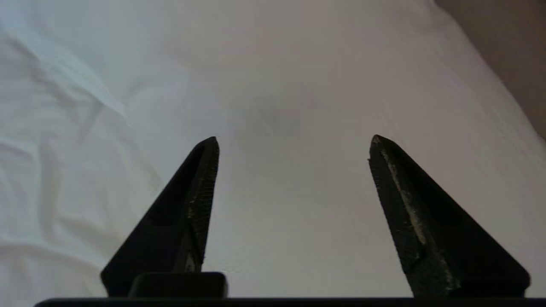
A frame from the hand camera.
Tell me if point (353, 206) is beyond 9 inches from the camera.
yes
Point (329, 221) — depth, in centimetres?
~37 centimetres
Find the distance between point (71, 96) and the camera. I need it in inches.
~14 inches
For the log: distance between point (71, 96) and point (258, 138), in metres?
~0.25 metres
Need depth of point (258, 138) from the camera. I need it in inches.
~15 inches
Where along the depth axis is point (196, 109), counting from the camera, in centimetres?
~38 centimetres
